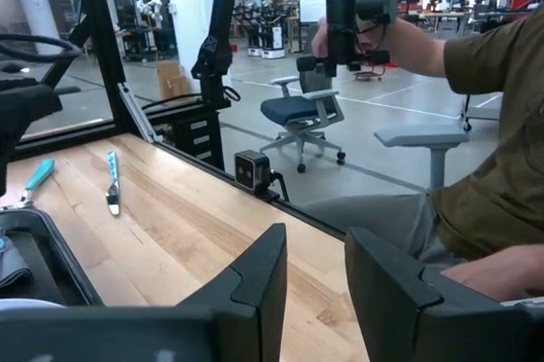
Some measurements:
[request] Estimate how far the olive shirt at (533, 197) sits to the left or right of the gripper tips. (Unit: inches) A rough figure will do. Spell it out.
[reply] Right: twelve inches.
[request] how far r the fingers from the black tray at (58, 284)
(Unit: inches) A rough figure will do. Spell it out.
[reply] Twelve inches.
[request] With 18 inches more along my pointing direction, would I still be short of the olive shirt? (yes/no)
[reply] No.
